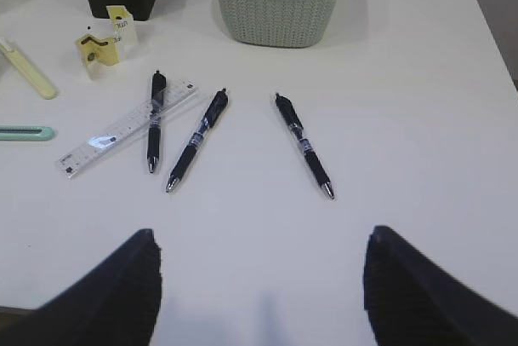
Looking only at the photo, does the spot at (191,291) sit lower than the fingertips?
yes
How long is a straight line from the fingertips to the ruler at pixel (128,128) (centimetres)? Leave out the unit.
34.5
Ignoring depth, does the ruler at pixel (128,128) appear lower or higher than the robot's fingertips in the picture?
higher
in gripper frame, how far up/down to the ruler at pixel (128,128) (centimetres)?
down by 8.4
